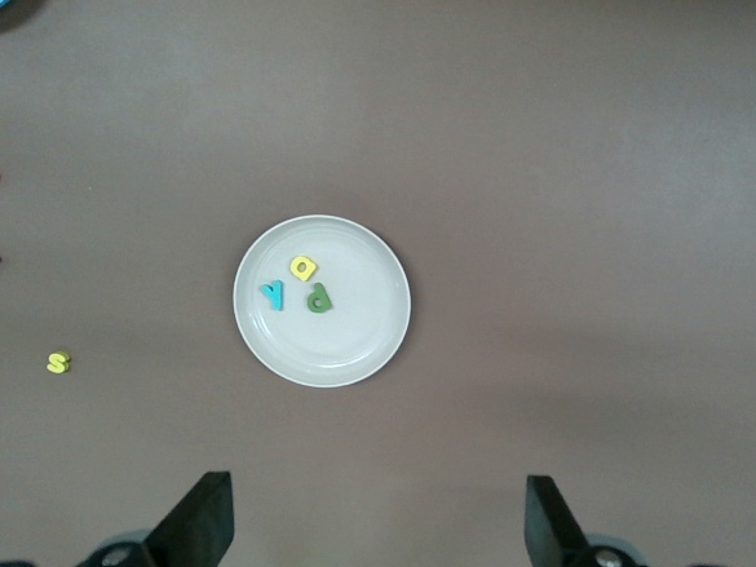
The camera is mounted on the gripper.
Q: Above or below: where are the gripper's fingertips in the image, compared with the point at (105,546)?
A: above
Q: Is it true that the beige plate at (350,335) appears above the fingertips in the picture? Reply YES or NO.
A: YES
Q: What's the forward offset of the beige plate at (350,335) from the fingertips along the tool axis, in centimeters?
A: 42.6 cm
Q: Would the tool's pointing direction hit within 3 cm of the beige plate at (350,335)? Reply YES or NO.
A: NO
